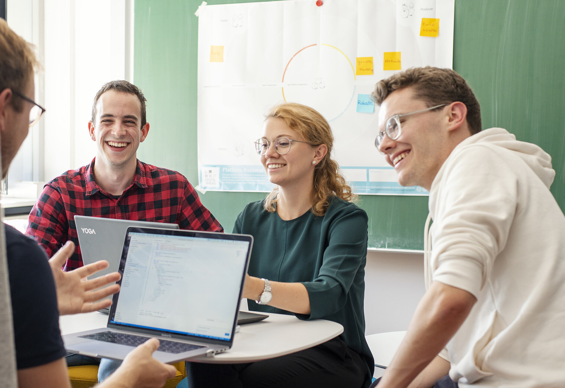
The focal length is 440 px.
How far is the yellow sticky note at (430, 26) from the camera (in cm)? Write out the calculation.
Edge pixels: (420, 27), (438, 27)
Actual span ≈ 9.8 cm
Span in the image = 438 - 420 = 18 px
Depth = focal length · actual span / span in the image = 440 · 9.8 / 18 = 239.6 cm
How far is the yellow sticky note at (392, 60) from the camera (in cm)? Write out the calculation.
Edge pixels: (392, 51), (392, 70)
Actual span ≈ 10.0 cm
Span in the image = 70 - 51 = 19 px
Depth = focal length · actual span / span in the image = 440 · 10.0 / 19 = 231.6 cm
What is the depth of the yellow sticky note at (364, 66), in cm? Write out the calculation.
Edge pixels: (364, 57), (364, 75)
Actual span ≈ 10.0 cm
Span in the image = 75 - 57 = 18 px
Depth = focal length · actual span / span in the image = 440 · 10.0 / 18 = 244.4 cm
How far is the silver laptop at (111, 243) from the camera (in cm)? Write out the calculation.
Edge pixels: (74, 219), (179, 228)
Actual span ≈ 33.4 cm
Span in the image = √((179 - 74)² + (228 - 219)²) = 105 px
Depth = focal length · actual span / span in the image = 440 · 33.4 / 105 = 140.0 cm
